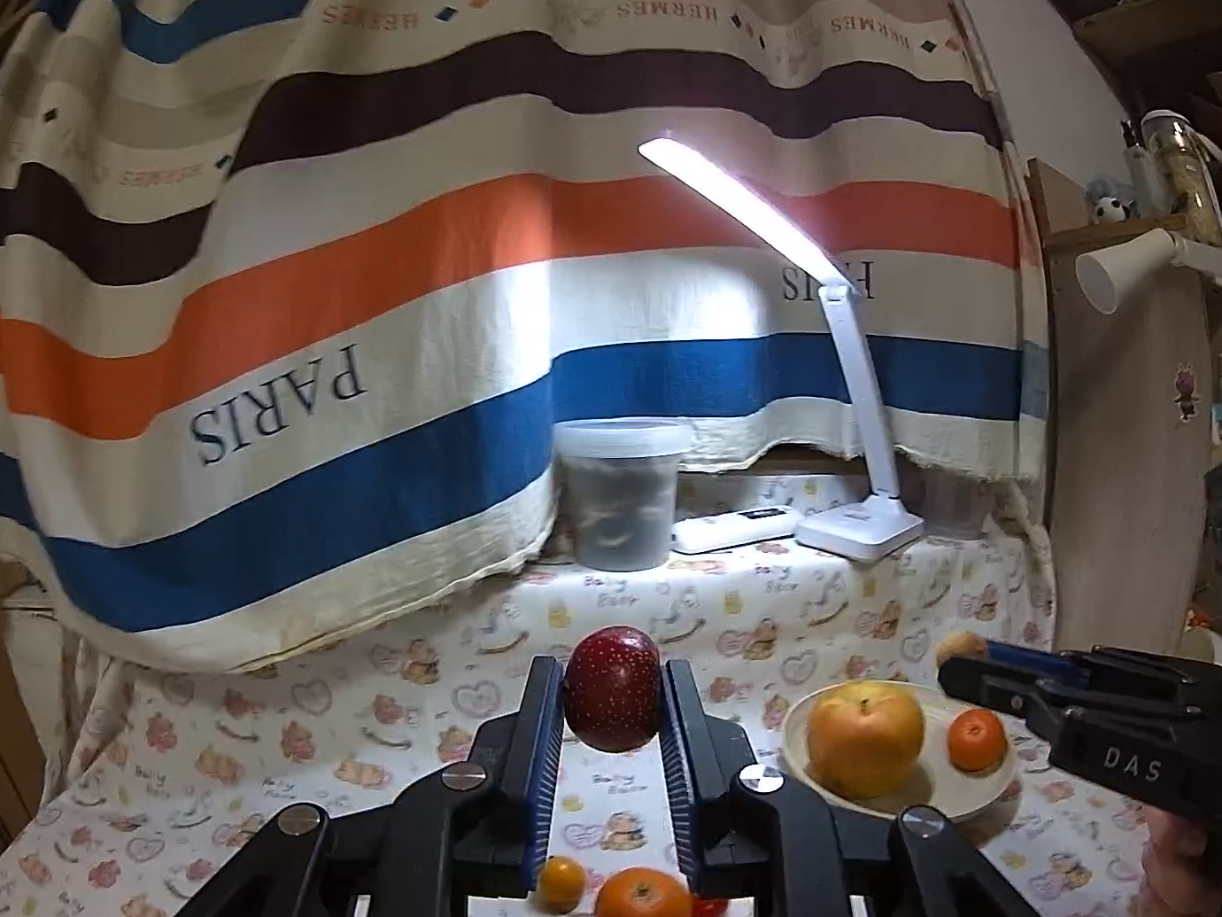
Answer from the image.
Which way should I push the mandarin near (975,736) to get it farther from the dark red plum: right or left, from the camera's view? Right.
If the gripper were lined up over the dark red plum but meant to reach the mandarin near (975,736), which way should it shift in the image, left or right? Right.
